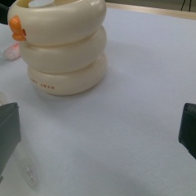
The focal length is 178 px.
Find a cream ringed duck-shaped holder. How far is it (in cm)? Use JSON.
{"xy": [61, 45], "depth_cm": 16.8}
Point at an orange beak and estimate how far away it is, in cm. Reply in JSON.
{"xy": [15, 28], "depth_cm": 15.8}
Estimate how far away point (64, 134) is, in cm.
17.4
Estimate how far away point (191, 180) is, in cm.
13.0
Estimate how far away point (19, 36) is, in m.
0.162
